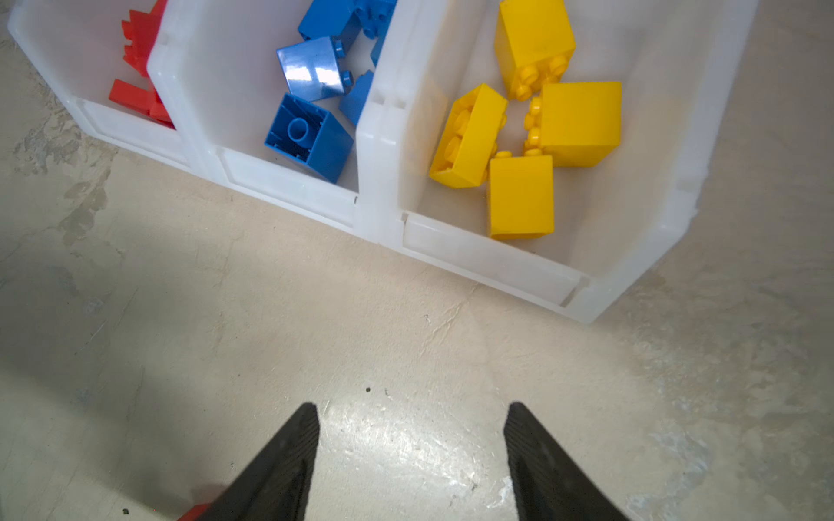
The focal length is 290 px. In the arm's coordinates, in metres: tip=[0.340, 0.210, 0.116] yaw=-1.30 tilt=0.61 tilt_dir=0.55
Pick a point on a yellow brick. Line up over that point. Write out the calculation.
Yellow brick: at (467, 147)
Where the gripper would land: (438, 355)
Offset right in the image ≈ 0.021 m
Offset up in the image ≈ 0.113 m
Image right, in the arm's axes = (cos(yaw), sin(yaw)) = (cos(-1.30), sin(-1.30)) = (0.267, -0.964)
Image up, in the arm's axes = (-sin(yaw), cos(yaw)) = (0.964, 0.267)
Move = offset right * image right + offset up * image up = 0.021 * (0.267, -0.964) + 0.113 * (0.964, 0.267) = (0.115, 0.010) m
Goal = tip + move = (0.340, 0.210) + (0.115, 0.010) = (0.455, 0.220) m
Distance to move = sqrt(0.115^2 + 0.010^2) = 0.115 m
Already lined up (within 0.02 m)? 0.115 >= 0.02, so no
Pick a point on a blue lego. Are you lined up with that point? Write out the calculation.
Blue lego: at (308, 136)
Where the gripper would land: (438, 355)
Offset right in the image ≈ -0.072 m
Offset up in the image ≈ 0.127 m
Image right, in the arm's axes = (cos(yaw), sin(yaw)) = (cos(-1.30), sin(-1.30)) = (0.267, -0.964)
Image up, in the arm's axes = (-sin(yaw), cos(yaw)) = (0.964, 0.267)
Move = offset right * image right + offset up * image up = -0.072 * (0.267, -0.964) + 0.127 * (0.964, 0.267) = (0.103, 0.103) m
Goal = tip + move = (0.340, 0.210) + (0.103, 0.103) = (0.443, 0.313) m
Distance to move = sqrt(0.103^2 + 0.103^2) = 0.146 m
Lined up (within 0.02 m)? 0.146 >= 0.02, so no
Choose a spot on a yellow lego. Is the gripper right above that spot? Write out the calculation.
Yellow lego: at (574, 116)
Where the gripper would land: (438, 355)
Offset right in the image ≈ 0.078 m
Offset up in the image ≈ 0.126 m
Image right, in the arm's axes = (cos(yaw), sin(yaw)) = (cos(-1.30), sin(-1.30)) = (0.267, -0.964)
Image up, in the arm's axes = (-sin(yaw), cos(yaw)) = (0.964, 0.267)
Move = offset right * image right + offset up * image up = 0.078 * (0.267, -0.964) + 0.126 * (0.964, 0.267) = (0.142, -0.042) m
Goal = tip + move = (0.340, 0.210) + (0.142, -0.042) = (0.482, 0.168) m
Distance to move = sqrt(0.142^2 + (-0.042)^2) = 0.148 m
Lined up (within 0.02 m)? 0.148 >= 0.02, so no
